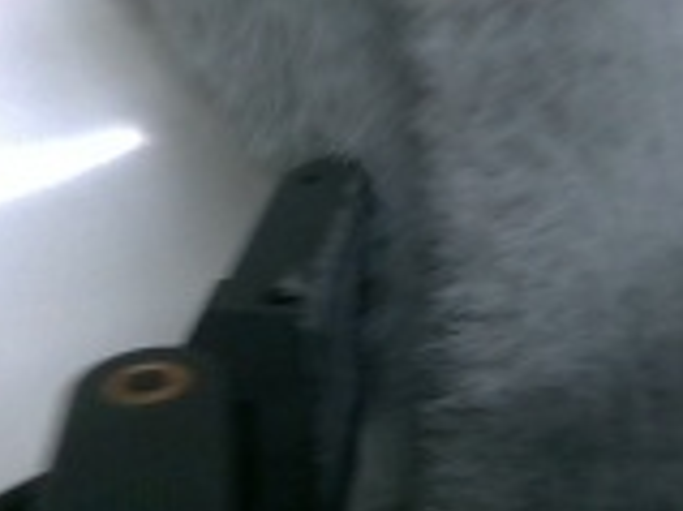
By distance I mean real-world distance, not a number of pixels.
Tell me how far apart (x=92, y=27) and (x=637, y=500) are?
0.124m

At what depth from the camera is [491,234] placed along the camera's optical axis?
0.303ft

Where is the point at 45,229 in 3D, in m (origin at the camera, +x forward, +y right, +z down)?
(0.162, -0.048, -0.005)

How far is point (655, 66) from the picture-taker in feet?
0.319

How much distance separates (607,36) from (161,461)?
0.209 feet

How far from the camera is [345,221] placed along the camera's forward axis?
90mm

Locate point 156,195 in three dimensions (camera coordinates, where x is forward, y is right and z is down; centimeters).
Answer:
(16.4, -3.0, -1.1)

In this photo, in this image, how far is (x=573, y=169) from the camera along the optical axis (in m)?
0.093

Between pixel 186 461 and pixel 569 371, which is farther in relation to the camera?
pixel 569 371

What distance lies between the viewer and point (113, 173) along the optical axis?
0.539 ft

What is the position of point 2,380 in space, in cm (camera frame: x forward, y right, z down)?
(15.7, -5.2, 1.9)

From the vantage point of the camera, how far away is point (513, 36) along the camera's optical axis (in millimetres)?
97

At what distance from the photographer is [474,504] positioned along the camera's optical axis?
0.091 meters

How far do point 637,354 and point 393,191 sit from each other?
33mm

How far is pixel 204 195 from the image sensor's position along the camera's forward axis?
164 mm

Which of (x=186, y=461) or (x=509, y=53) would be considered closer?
(x=186, y=461)

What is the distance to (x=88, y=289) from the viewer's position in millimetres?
161

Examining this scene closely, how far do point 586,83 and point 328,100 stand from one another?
0.107 ft

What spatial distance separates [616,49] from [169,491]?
0.212 feet

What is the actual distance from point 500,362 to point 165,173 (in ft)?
0.296
